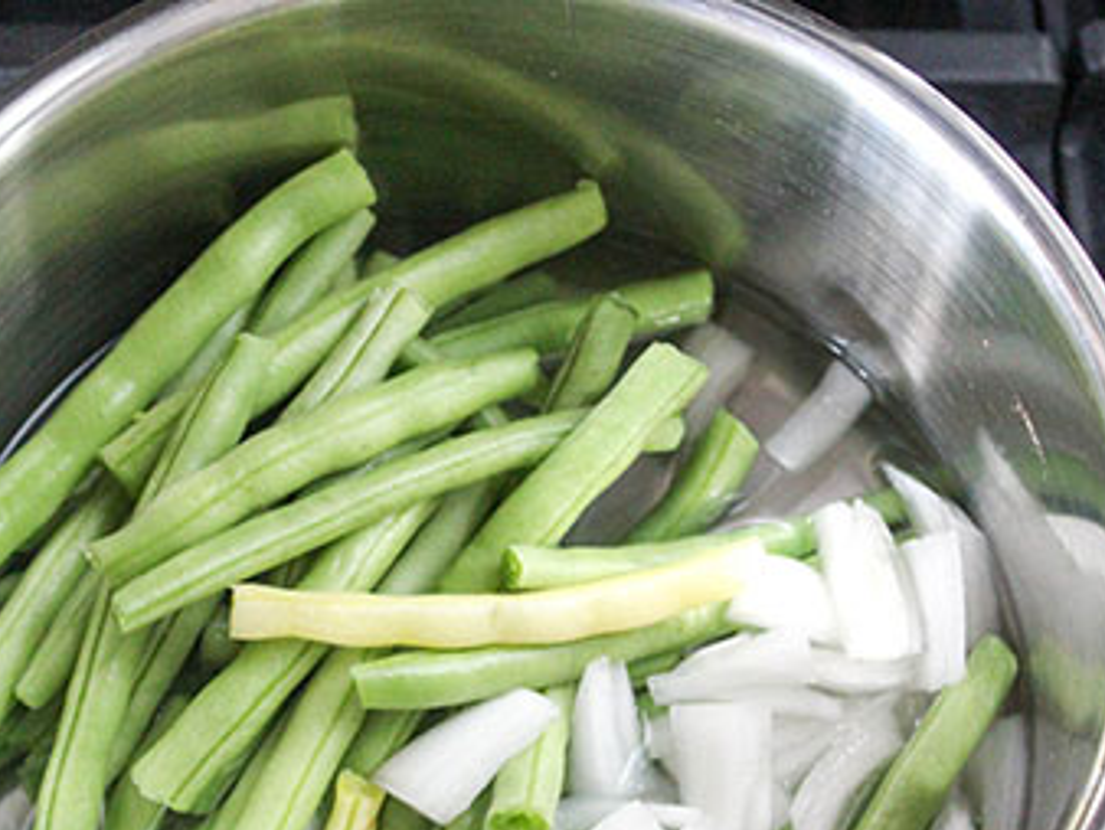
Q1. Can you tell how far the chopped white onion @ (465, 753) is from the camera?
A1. 39.6 cm.

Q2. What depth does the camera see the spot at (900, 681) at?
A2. 41.7 cm.

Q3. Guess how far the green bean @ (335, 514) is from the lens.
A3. 40.1 cm.

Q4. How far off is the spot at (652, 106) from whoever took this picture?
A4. 42.8 cm.

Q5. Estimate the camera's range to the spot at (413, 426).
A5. 41.3 cm.

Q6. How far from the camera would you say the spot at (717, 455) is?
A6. 43.0 cm.

